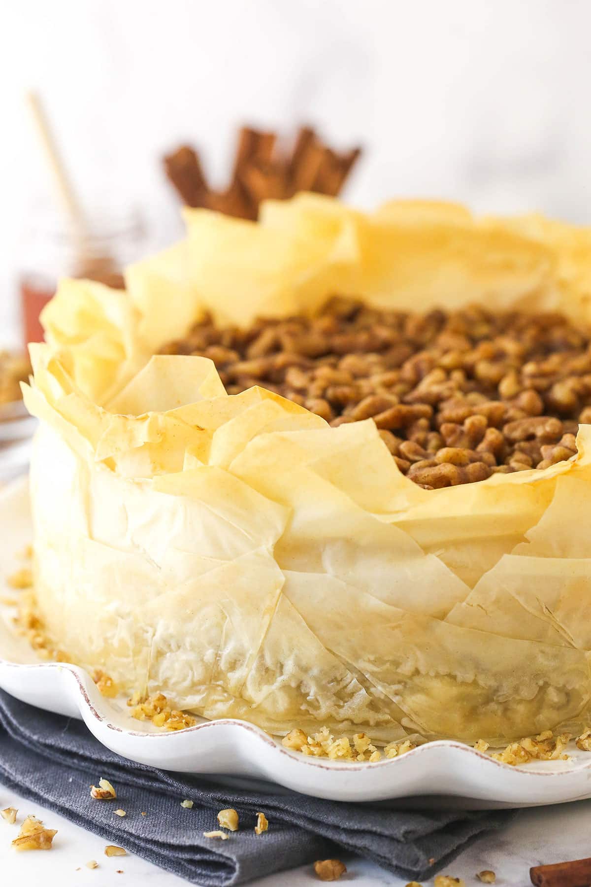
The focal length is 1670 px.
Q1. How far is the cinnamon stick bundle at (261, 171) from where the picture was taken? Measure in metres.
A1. About 0.703 meters.

